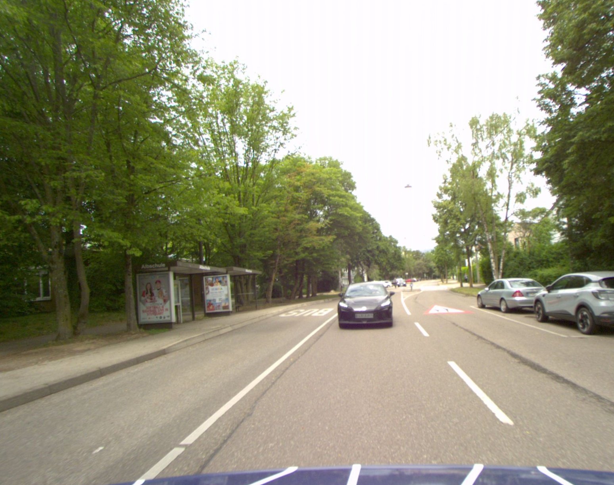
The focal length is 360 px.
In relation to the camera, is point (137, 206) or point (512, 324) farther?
point (137, 206)

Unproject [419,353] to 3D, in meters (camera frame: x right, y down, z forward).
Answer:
(2.59, 2.52, 7.68)

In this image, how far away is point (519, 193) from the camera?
24.8 m

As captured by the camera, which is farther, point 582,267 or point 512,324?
point 582,267

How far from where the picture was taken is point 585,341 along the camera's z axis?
25.5ft

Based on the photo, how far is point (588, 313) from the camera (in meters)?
7.85

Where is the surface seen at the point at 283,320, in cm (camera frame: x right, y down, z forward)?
(-90, 346, 1590)

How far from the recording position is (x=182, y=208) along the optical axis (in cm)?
1202

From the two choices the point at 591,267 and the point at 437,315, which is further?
the point at 591,267

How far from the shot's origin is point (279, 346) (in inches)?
380

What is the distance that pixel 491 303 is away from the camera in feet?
48.0

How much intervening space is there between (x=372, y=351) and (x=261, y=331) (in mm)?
5444

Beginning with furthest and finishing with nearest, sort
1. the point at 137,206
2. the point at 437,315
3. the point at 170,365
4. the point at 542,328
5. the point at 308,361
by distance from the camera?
the point at 437,315, the point at 137,206, the point at 542,328, the point at 170,365, the point at 308,361

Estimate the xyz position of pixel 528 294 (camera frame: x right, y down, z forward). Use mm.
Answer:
(8503, 1925, 12593)

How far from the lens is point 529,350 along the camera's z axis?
7.23 m

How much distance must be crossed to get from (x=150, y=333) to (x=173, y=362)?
556cm

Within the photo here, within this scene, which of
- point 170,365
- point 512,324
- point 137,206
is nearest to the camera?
point 170,365

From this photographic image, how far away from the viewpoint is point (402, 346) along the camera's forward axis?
870 centimetres

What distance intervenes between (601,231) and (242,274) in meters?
18.7

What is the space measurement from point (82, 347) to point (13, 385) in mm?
4303

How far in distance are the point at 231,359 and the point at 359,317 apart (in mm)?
5001

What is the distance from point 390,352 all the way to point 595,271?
1600 centimetres

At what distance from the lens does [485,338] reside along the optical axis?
29.6 ft
